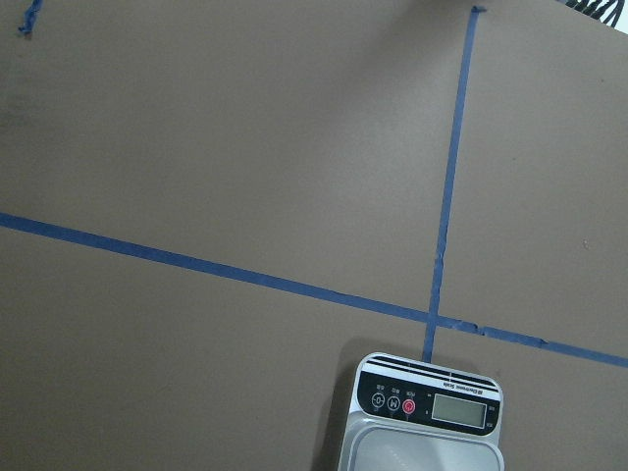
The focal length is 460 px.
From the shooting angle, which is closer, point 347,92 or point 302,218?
point 302,218

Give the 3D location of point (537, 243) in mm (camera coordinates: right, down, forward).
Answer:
(235, 6, 482)

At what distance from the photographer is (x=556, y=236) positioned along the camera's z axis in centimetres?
49.1

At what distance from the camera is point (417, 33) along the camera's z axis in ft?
1.557

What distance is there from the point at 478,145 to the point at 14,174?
1.394 ft

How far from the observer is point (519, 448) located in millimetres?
442

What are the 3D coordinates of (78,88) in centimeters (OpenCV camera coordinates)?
(-19.3, -12.3, 37.3)

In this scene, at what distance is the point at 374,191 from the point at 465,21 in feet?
0.741

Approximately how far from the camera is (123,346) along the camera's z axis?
1.171 ft

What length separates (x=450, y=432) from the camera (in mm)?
396

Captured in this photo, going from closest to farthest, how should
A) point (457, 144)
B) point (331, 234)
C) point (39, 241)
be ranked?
1. point (39, 241)
2. point (331, 234)
3. point (457, 144)

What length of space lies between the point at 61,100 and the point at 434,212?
344 millimetres

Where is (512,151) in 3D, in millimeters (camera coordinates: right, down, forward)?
(212, -93, 489)

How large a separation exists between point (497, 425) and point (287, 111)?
34.5 cm

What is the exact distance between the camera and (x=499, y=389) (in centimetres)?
42.0

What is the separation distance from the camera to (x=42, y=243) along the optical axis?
0.351 meters

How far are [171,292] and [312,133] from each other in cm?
19.1

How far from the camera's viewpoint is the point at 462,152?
470mm

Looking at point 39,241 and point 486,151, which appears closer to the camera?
point 39,241

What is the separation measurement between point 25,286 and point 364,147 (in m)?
0.309

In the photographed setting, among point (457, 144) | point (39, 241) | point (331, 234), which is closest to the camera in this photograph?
point (39, 241)

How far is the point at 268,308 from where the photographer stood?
15.48 inches

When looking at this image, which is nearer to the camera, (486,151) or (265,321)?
(265,321)
